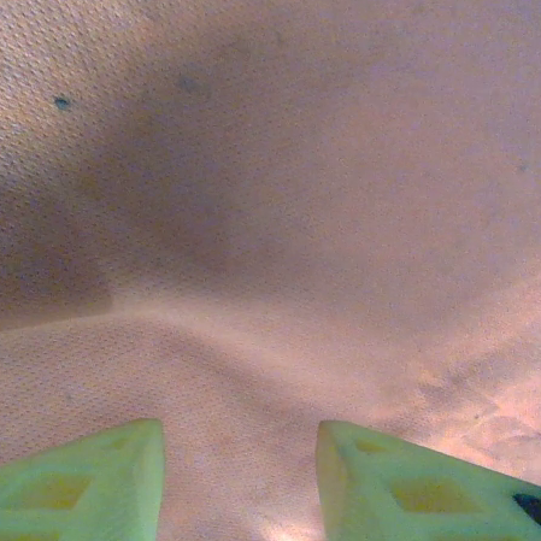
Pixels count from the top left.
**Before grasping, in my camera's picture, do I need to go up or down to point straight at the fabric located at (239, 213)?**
up

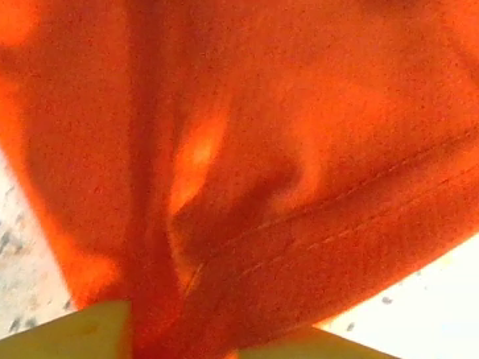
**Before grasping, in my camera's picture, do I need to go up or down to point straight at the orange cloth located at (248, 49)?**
up

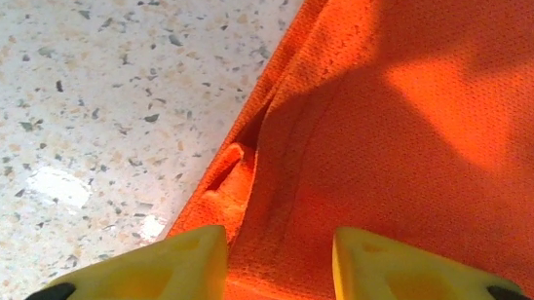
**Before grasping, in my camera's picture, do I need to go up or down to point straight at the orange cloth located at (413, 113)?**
up

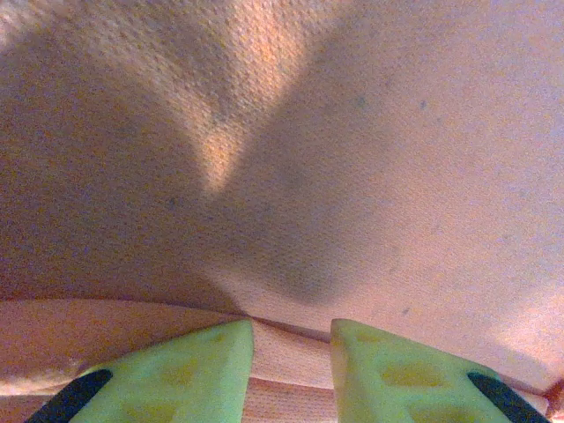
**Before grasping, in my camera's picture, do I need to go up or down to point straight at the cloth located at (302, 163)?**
up

